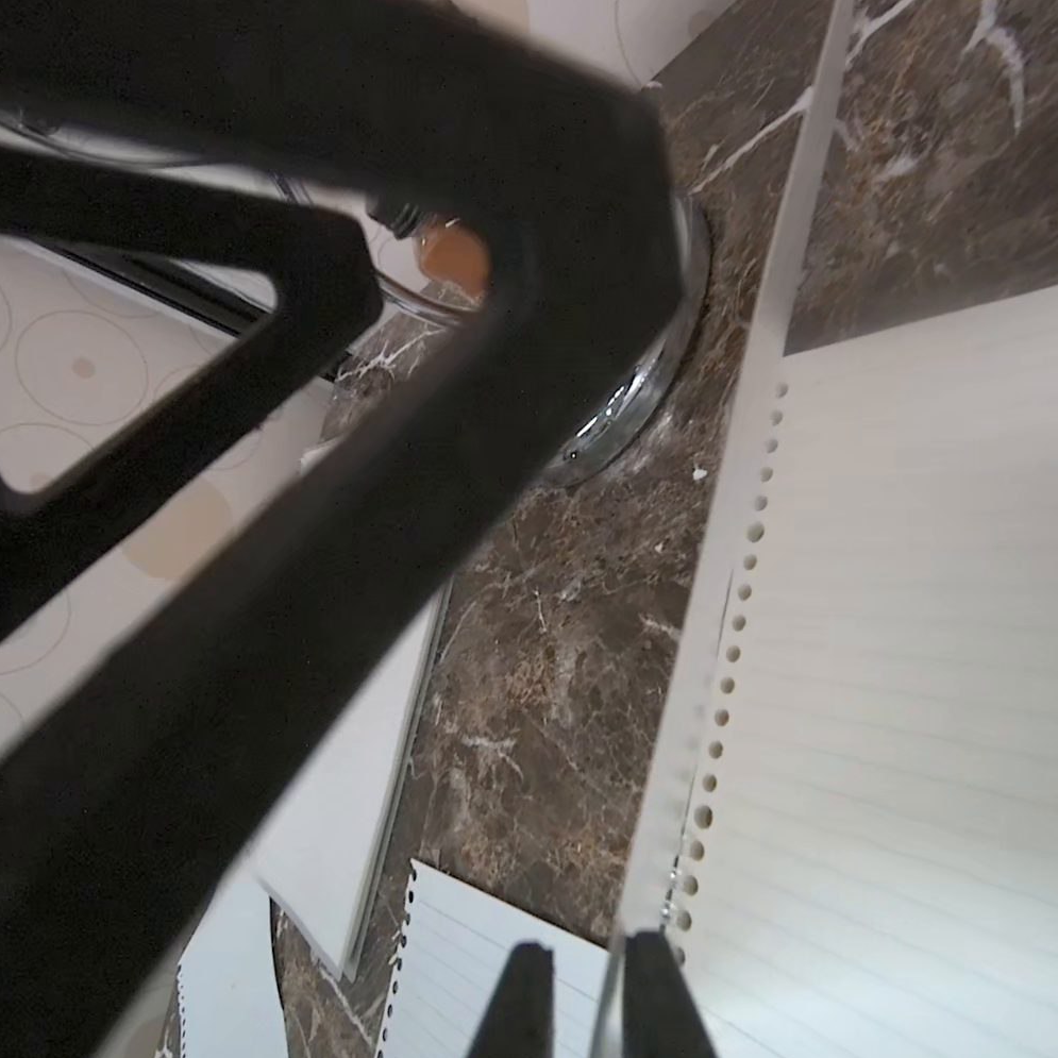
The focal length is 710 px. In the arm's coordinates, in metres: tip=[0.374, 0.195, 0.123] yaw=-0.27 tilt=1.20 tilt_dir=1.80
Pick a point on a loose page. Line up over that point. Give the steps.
Loose page: pixel (454, 1012)
Going straight down, the gripper lands at: (980, 977)
Offset right in the picture ≈ -0.221 m
Offset up in the picture ≈ -0.014 m
Picture right, in the arm's axes = (cos(yaw), sin(yaw)) = (cos(-0.27), sin(-0.27)) = (0.964, -0.267)
Picture up, in the arm's axes = (-sin(yaw), cos(yaw)) = (0.267, 0.964)
Move = offset right × picture right + offset up × picture up = -0.221 × (0.964, -0.267) + (-0.014) × (0.267, 0.964) = (-0.217, 0.046) m
Target = tip + move = (0.374, 0.195) + (-0.217, 0.046) = (0.157, 0.241) m
Distance to move = √((-0.217)² + 0.046²) = 0.222 m
Lined up already (within 0.02 m)? 0.222 ≥ 0.02, so no
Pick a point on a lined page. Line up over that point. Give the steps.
Lined page: pixel (1039, 614)
Going straight down, the gripper lands at: (980, 977)
Offset right in the picture ≈ 0.032 m
Offset up in the picture ≈ 0.071 m
Picture right, in the arm's axes = (cos(yaw), sin(yaw)) = (cos(-0.27), sin(-0.27)) = (0.964, -0.267)
Picture up, in the arm's axes = (-sin(yaw), cos(yaw)) = (0.267, 0.964)
Move = offset right × picture right + offset up × picture up = 0.032 × (0.964, -0.267) + 0.071 × (0.267, 0.964) = (0.050, 0.060) m
Target = tip + move = (0.374, 0.195) + (0.050, 0.060) = (0.424, 0.255) m
Distance to move = √(0.050² + 0.060²) = 0.078 m
Lined up already (within 0.02 m)? 0.078 ≥ 0.02, so no
